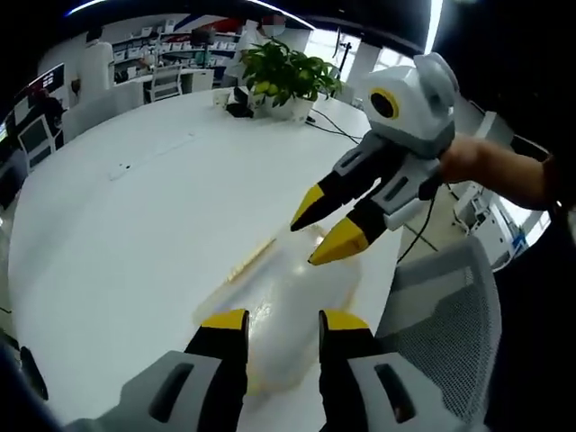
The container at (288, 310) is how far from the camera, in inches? 8.9 in
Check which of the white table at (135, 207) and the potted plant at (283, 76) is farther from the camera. The potted plant
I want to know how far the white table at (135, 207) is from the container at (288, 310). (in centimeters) 30.8 cm
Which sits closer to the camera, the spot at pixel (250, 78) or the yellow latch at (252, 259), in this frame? The yellow latch at (252, 259)
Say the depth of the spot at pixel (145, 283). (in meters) 0.193 m
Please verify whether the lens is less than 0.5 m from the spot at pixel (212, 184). Yes
